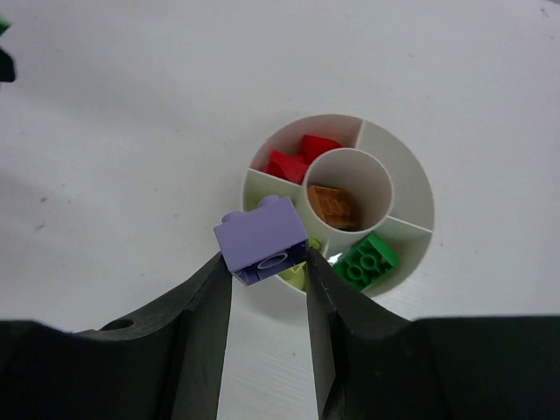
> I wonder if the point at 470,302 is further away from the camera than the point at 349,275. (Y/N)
Y
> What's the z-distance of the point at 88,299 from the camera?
About 30.9cm
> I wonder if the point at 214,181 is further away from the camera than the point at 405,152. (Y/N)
Y
